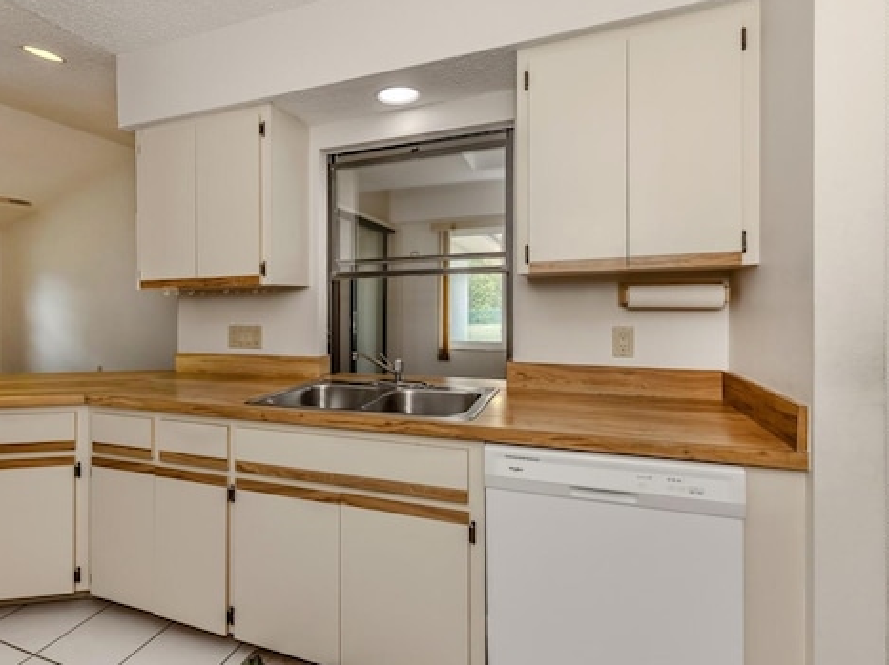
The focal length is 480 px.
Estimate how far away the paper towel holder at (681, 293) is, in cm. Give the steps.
Edge pixels: (619, 294), (729, 294)
Physical size ~ 38.7 cm
Size in the image = 729 - 619 = 110 px
Depth = focal length * physical size / size in the image = 480 * 38.7 / 110 = 168.9 cm
